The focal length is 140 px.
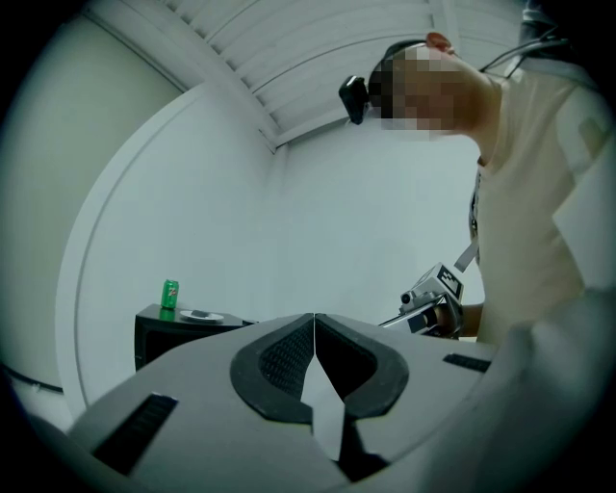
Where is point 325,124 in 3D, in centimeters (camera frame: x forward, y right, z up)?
(128.7, 18.2, 129.3)

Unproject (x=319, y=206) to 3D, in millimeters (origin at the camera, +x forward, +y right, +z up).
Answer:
(978, 71, 268)

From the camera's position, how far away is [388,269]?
67.0 centimetres

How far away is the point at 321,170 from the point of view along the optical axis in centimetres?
109.7

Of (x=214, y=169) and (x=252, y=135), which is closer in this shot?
(x=214, y=169)

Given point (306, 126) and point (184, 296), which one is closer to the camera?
point (184, 296)

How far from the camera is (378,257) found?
708mm

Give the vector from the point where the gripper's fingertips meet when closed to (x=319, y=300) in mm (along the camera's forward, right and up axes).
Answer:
(644, 47, -247)

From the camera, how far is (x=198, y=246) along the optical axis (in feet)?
2.255

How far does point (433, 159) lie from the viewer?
743 mm

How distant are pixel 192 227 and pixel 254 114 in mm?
1310

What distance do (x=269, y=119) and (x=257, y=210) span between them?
1.084 meters

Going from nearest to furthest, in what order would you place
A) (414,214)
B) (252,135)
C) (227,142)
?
(414,214) < (227,142) < (252,135)

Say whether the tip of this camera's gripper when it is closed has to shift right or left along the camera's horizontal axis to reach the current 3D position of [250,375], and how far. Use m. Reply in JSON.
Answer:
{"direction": "left", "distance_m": 0.030}

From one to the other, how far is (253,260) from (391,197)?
39.40 inches

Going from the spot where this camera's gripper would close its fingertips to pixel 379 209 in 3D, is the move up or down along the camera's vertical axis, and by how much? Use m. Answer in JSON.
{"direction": "up", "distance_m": 0.266}

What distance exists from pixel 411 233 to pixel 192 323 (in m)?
0.986

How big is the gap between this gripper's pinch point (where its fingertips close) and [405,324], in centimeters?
13.6

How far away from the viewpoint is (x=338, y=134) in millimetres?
1215

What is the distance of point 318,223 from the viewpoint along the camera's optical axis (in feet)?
3.052

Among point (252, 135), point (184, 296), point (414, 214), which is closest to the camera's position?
point (184, 296)

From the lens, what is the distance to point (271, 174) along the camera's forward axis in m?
1.290

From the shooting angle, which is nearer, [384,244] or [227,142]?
[384,244]

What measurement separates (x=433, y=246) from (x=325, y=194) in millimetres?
744

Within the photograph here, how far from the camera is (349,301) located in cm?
68.9

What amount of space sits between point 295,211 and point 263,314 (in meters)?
0.738

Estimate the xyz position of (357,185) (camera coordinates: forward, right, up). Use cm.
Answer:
(91.6, 33.0, 40.7)
